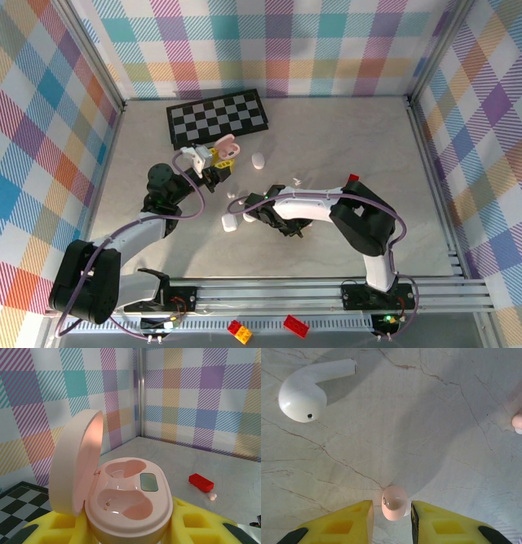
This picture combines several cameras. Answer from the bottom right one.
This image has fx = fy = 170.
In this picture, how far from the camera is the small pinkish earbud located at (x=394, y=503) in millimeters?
Around 98 mm
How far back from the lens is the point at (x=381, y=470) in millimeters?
Around 101 mm
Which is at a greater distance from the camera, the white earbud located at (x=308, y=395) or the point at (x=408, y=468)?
The point at (x=408, y=468)
